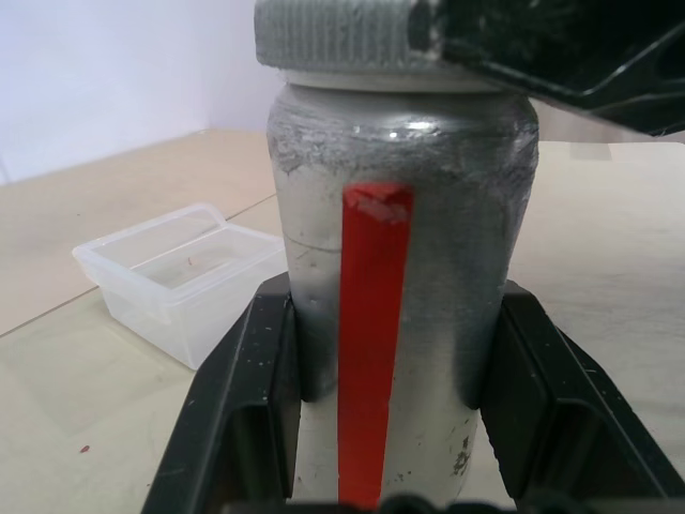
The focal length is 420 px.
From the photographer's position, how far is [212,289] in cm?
20.6

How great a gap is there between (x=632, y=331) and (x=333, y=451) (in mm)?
193

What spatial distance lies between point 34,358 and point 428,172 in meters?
0.250

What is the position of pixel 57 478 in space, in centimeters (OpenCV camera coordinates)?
(-10.6, 8.1, 15.4)

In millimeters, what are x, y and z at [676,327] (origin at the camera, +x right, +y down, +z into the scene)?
(169, 35, 211)

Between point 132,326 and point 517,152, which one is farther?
point 132,326

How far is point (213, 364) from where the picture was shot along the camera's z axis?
66mm

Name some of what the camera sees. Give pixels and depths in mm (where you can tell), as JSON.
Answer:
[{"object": "silver-grey jar", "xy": [401, 278], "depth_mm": 62}, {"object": "box", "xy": [181, 284]}]

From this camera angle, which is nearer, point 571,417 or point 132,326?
point 571,417

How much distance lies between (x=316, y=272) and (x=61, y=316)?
0.832 ft

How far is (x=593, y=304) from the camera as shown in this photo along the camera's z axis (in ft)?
0.762

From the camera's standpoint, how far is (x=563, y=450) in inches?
2.49

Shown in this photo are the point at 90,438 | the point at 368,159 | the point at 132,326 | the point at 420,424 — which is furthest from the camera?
the point at 132,326

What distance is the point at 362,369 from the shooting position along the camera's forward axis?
7.1 centimetres

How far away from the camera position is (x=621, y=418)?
6.0 cm

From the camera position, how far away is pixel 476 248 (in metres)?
0.062

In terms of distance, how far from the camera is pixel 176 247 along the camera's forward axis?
29.5cm

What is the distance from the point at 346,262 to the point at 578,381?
3.9cm
